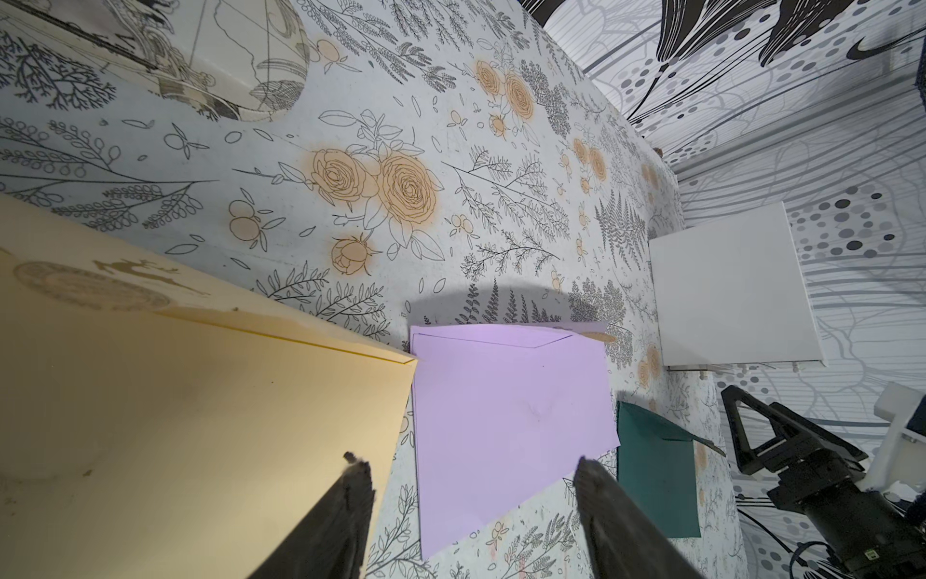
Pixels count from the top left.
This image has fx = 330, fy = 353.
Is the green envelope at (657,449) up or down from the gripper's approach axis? Down.
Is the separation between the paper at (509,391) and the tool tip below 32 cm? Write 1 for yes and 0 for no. 1
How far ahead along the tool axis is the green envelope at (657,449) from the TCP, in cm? 19.1 cm.
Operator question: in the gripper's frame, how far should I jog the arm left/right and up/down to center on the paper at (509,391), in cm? Right 2.8 cm, down 7.1 cm.
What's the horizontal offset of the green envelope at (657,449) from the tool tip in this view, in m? Right 0.213 m.
